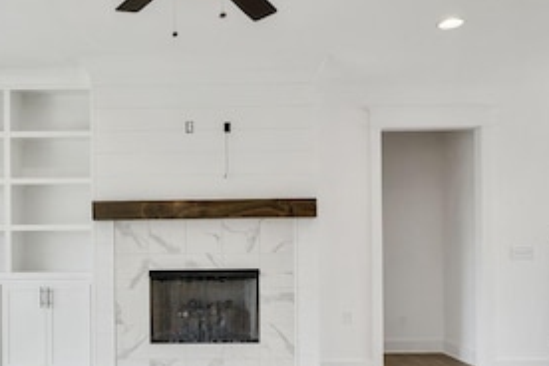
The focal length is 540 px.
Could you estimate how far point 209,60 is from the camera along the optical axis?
15.0ft

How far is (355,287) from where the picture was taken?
5289 millimetres

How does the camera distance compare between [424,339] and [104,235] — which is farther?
[424,339]

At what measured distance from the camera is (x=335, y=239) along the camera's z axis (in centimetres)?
533

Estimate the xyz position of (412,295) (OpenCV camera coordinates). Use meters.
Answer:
(1.54, 1.32, 6.31)

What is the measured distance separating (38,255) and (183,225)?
1.56 metres

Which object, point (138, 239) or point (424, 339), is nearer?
point (138, 239)

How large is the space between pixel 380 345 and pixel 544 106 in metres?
2.78

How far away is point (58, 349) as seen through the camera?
4.35 meters

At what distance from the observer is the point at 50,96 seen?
5.11 m

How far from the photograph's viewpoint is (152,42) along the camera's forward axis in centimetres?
421

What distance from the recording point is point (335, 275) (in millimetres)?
5284

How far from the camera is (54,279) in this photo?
14.5 ft

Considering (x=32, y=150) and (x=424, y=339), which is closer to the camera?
(x=32, y=150)

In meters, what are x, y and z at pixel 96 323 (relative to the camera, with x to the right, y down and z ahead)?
(-1.53, 1.20, 4.37)

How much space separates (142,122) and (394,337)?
3.76m

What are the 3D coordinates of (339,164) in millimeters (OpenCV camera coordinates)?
(593, -153, 5433)

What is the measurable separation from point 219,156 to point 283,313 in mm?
1447

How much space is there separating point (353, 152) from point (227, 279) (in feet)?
5.95

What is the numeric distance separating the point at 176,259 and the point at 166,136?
106 cm

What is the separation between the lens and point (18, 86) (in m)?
4.74
